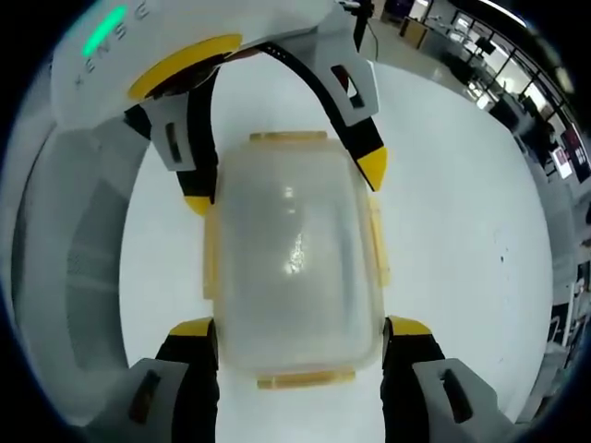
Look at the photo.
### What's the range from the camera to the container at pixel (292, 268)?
approximately 15.3 cm

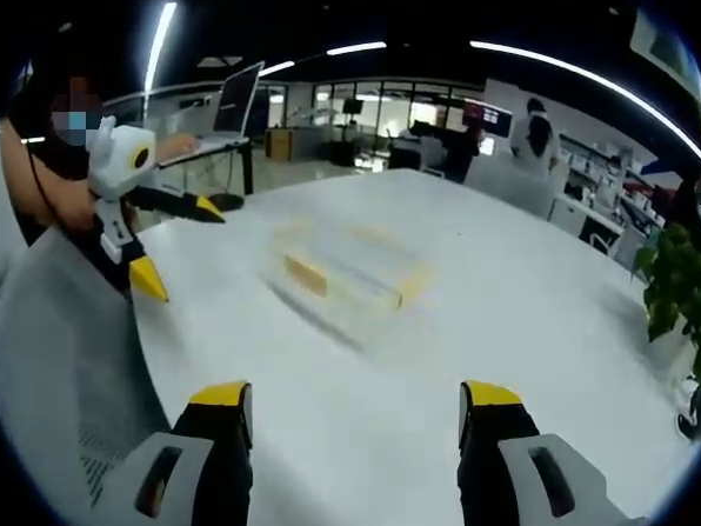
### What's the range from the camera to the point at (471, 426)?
approximately 7.1 cm

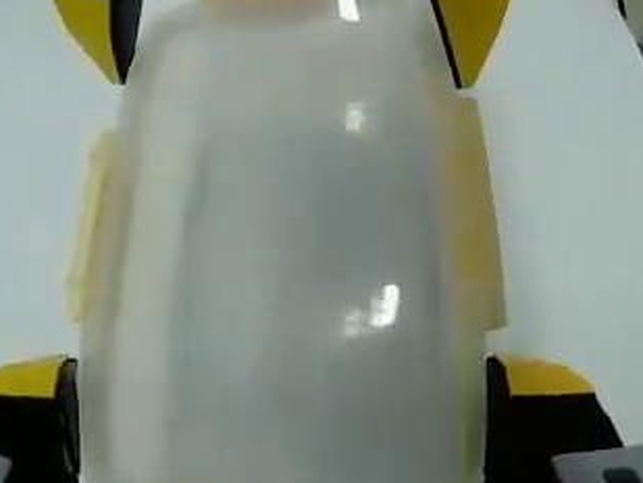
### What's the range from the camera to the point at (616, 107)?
approximately 18.2 cm

